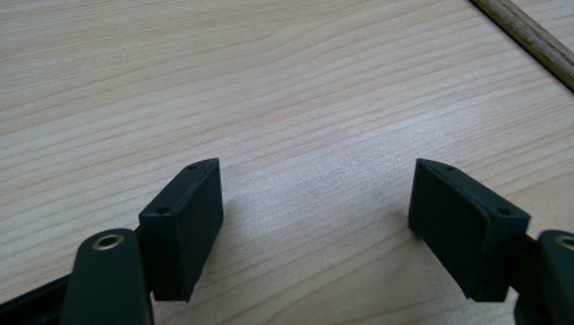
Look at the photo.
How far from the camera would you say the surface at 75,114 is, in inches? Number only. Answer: 5.2
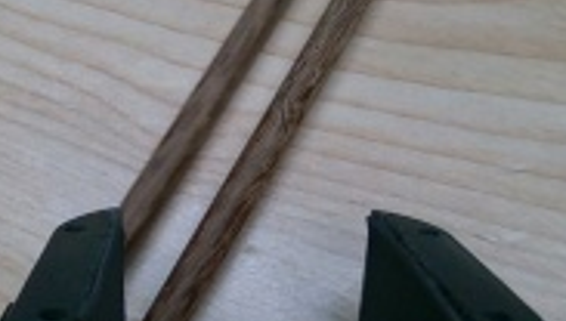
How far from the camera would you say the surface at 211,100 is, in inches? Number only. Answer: 5.4
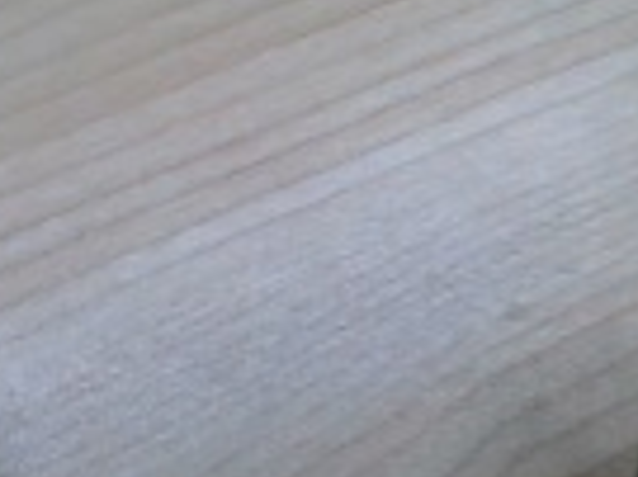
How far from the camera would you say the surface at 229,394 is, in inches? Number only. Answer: 4.4
